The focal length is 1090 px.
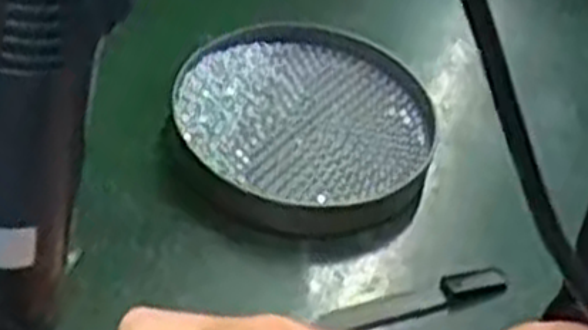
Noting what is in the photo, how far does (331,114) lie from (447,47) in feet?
0.29

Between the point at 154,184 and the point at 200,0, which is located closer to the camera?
the point at 154,184

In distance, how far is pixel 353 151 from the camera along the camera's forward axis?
0.47 m

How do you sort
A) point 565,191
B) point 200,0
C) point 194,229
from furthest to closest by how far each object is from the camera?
point 200,0 → point 565,191 → point 194,229

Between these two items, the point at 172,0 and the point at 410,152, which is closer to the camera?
the point at 410,152

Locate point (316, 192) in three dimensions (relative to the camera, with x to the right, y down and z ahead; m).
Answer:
(0.009, 0.011, 0.453)

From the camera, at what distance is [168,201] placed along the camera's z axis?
44.5 cm

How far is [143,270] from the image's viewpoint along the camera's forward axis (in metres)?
0.43

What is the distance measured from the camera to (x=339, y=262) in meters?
0.44

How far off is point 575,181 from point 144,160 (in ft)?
0.62

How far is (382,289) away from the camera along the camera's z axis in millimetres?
428

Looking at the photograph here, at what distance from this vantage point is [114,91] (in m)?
0.47

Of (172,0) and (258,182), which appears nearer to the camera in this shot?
(258,182)

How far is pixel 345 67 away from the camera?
50.7cm

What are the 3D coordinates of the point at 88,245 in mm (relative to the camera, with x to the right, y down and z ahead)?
(-82, 32, 434)

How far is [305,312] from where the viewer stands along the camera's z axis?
16.61 inches

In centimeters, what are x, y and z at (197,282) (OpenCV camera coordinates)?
(-3.8, 4.6, 42.7)

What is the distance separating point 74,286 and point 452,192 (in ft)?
0.53

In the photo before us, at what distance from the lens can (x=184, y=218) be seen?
44.0 cm

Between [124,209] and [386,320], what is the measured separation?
11.6cm

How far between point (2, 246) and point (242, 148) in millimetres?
219

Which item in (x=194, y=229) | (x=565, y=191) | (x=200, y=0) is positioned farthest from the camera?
(x=200, y=0)

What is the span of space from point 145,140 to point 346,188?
3.42 inches
